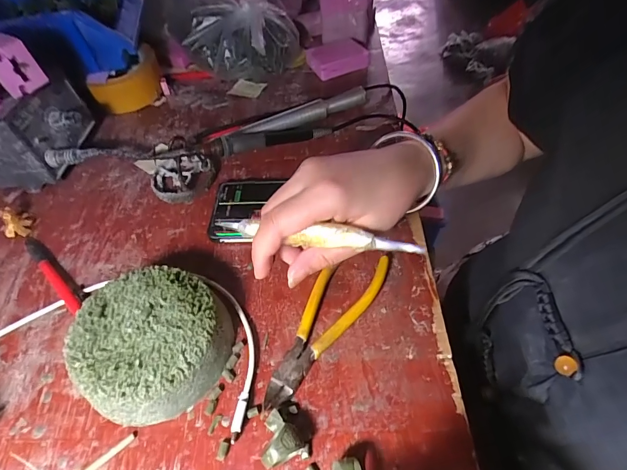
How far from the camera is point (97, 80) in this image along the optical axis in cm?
46.9

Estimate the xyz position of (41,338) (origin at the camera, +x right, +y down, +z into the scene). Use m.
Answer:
(-0.224, 0.085, 0.305)

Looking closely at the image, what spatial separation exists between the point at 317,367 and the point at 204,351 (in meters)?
0.08

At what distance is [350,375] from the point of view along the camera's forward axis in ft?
0.90

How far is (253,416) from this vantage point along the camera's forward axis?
0.26 m

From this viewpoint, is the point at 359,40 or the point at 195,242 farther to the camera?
the point at 359,40

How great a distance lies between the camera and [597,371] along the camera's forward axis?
0.19m

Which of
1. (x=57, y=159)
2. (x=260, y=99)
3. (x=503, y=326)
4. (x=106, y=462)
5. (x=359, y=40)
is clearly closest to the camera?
(x=106, y=462)

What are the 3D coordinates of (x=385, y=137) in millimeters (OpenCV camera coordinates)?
(61, -83, 315)

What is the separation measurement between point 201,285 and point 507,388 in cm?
25.3

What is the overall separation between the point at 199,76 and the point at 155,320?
16.72 inches

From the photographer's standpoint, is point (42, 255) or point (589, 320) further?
point (42, 255)

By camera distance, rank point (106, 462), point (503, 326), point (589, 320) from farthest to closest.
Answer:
point (503, 326), point (106, 462), point (589, 320)

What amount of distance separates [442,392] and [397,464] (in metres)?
0.06

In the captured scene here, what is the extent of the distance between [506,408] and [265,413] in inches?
7.56

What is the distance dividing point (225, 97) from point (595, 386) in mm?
509

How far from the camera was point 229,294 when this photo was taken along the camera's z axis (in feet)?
1.04

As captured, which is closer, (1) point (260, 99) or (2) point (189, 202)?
(2) point (189, 202)

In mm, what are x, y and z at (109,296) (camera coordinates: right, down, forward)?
(-152, 46, 276)

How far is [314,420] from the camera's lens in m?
0.26

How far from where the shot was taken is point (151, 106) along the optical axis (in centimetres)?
50.0

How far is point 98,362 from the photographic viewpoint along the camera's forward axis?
0.801 ft

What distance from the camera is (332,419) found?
0.26 metres
